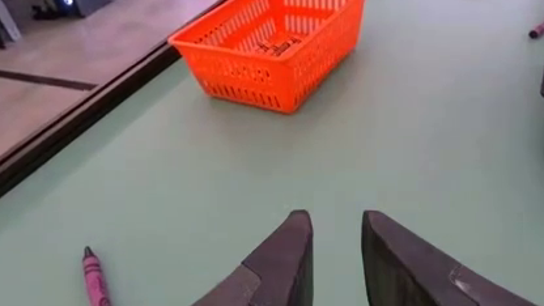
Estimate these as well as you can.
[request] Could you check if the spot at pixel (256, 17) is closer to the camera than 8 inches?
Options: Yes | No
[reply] No
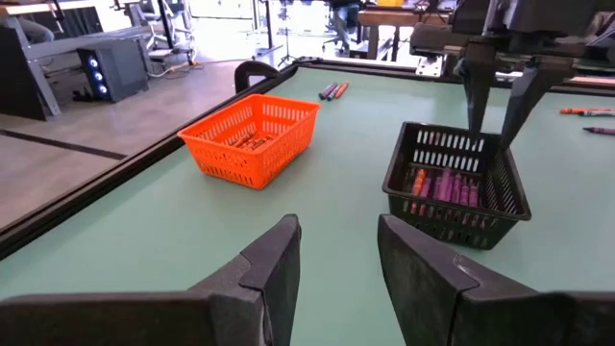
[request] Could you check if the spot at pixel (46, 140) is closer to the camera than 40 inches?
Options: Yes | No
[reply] No
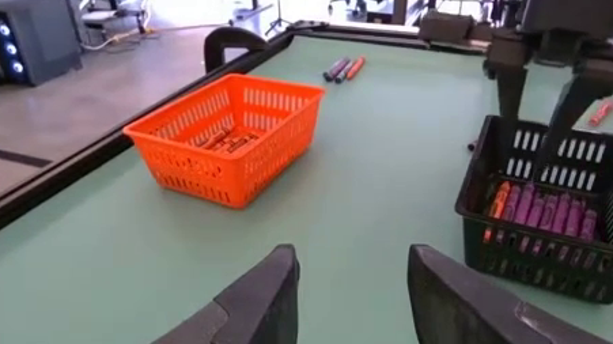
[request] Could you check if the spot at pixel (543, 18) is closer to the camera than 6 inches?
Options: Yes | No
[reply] No
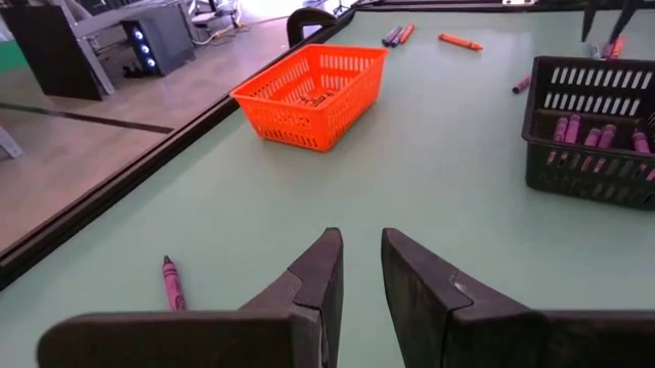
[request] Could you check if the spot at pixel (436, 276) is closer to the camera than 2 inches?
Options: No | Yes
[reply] No
